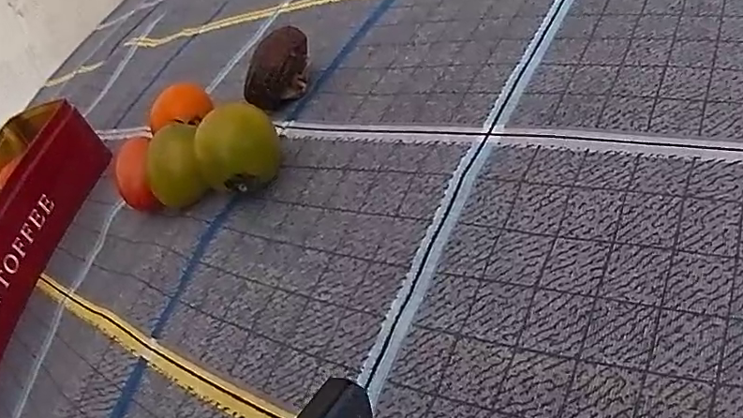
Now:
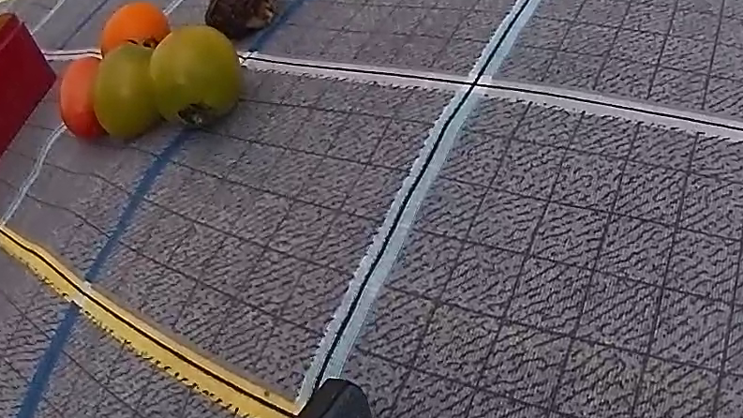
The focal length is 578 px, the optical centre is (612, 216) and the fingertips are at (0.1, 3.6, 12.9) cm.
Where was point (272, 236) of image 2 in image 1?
[314, 287]
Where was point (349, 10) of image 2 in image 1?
[375, 75]
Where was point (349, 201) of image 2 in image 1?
[380, 252]
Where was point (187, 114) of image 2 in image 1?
[233, 184]
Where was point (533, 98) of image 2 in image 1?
[541, 142]
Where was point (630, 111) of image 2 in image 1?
[630, 144]
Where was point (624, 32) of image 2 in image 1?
[625, 69]
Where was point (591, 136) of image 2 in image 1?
[595, 172]
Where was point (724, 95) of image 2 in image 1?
[721, 118]
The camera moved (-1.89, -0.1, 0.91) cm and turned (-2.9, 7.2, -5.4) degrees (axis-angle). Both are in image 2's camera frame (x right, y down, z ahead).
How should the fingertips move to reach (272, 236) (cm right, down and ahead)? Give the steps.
Same point in image 1: (314, 287)
Lens distortion: too large to triangulate
Depth ≈ 13.8 cm
Right of the camera ≈ -9.3 cm
Down from the camera ≈ 0.6 cm
From the fingertips = (right, down, depth) - fingertips = (-9.3, 0.6, 13.8) - (0.1, 3.6, 12.9) = (-9.4, -3.0, 0.9) cm
Between the fingers? no
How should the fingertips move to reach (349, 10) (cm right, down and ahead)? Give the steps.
Same point in image 1: (375, 75)
Lens distortion: too large to triangulate
Depth ≈ 20.1 cm
Right of the camera ≈ -10.4 cm
Down from the camera ≈ -8.1 cm
From the fingertips = (right, down, depth) - fingertips = (-10.4, -8.1, 20.1) - (0.1, 3.6, 12.9) = (-10.5, -11.7, 7.2) cm
Between the fingers? no
